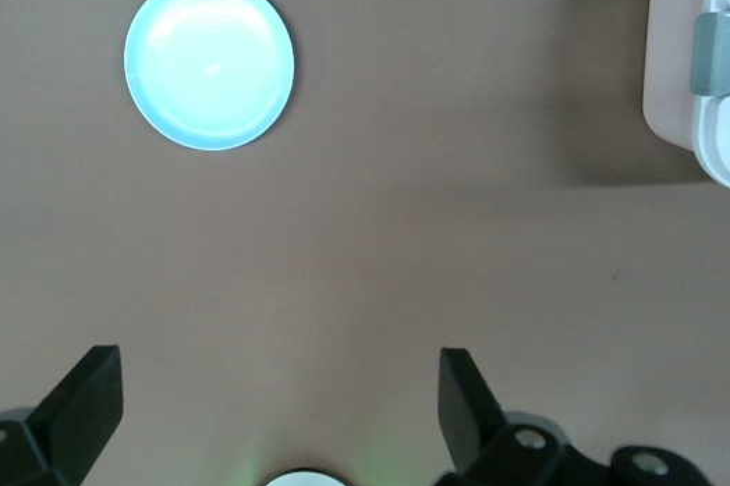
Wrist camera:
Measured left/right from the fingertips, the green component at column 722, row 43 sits 33 cm right.
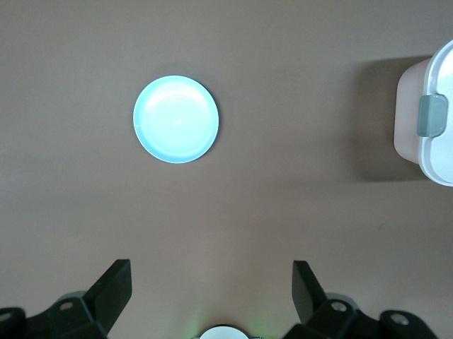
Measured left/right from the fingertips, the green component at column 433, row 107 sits 33 cm right.
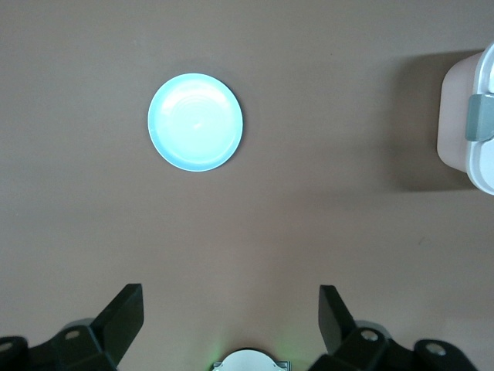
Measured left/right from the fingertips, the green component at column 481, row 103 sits 33 cm right.
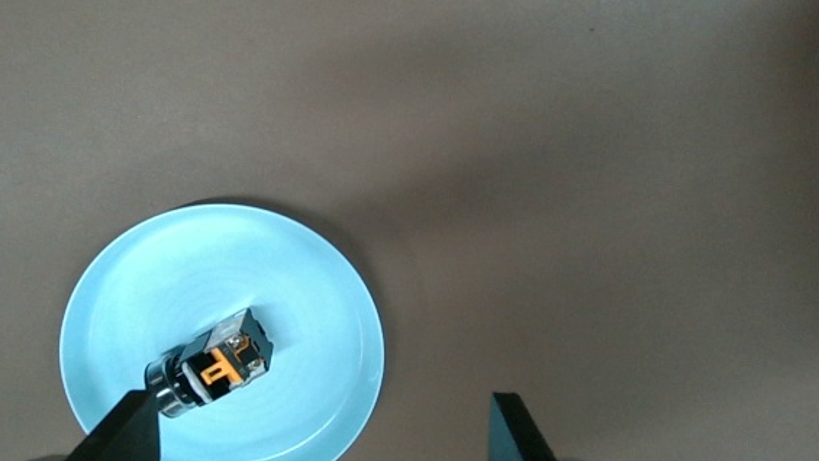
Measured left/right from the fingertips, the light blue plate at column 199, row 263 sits 8 cm left.
